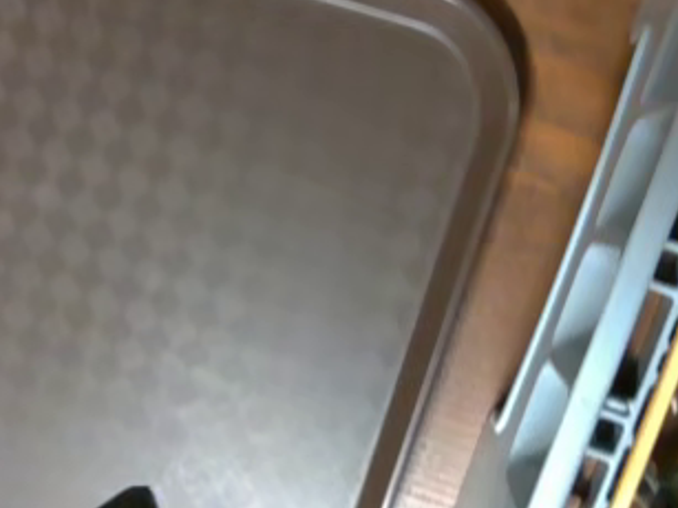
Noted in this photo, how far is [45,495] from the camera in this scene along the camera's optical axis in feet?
1.05

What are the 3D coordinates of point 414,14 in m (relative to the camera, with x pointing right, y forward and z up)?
(0.030, 0.279, 0.092)

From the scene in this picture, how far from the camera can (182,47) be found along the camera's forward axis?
29.9 cm

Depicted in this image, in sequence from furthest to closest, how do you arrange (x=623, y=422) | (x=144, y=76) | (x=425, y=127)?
(x=144, y=76)
(x=425, y=127)
(x=623, y=422)

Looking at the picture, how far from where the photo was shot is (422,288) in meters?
0.28

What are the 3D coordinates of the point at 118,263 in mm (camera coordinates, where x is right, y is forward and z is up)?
(-92, 309, -5)

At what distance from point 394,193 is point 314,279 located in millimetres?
48

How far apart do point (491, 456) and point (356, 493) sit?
0.07 m

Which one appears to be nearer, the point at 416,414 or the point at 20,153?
the point at 416,414

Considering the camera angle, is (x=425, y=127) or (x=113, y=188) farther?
(x=113, y=188)

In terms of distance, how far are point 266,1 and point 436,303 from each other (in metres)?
0.14

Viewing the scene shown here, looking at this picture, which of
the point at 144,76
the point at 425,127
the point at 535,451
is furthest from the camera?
the point at 144,76

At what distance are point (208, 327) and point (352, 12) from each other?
5.52 inches

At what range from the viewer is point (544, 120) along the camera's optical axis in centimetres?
27.5

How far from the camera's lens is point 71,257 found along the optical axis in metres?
0.31

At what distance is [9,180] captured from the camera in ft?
1.03

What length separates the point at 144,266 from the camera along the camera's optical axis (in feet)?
1.01

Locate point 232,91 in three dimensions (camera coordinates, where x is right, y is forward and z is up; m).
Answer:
(-0.042, 0.296, 0.065)

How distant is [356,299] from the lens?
0.29 meters

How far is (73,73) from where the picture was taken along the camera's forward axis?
0.31m

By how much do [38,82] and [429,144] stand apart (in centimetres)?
16.5

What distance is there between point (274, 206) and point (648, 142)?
152 millimetres

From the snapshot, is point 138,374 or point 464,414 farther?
point 138,374
